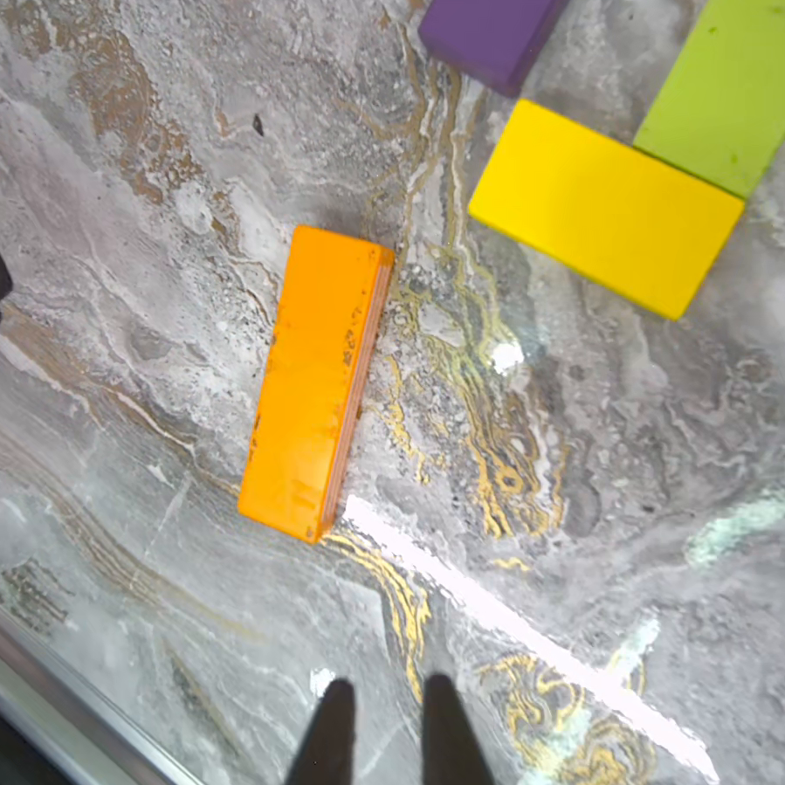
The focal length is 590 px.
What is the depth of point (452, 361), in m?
0.178
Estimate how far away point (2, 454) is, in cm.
23.3
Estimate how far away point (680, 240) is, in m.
0.143
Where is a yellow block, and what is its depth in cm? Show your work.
Position in the image: (635, 223)
Edges: (492, 156), (712, 262)
Apparent size = √((712 - 492)² + (262 - 156)²) = 244 px
True size ≈ 5.9 cm
Depth = focal length · true size / apparent size = 590 · 5.9 / 244 = 14.3 cm
